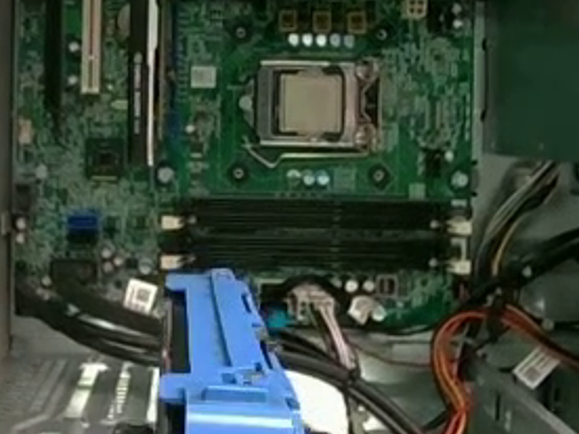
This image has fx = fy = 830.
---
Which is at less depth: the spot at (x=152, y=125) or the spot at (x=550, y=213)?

The spot at (x=152, y=125).

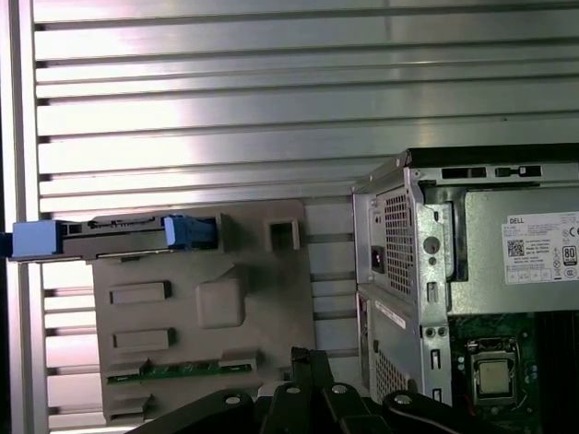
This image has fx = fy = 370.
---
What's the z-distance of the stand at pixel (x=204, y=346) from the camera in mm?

364 millimetres.

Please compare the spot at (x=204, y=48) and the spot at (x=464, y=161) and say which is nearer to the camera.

The spot at (x=464, y=161).

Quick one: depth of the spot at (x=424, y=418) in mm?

95 millimetres.

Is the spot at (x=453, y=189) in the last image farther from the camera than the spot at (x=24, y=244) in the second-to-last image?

No.

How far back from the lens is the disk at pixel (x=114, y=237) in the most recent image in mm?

219 millimetres.

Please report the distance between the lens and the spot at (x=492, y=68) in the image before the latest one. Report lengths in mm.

452 millimetres.

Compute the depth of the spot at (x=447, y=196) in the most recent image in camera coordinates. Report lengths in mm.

212 millimetres.

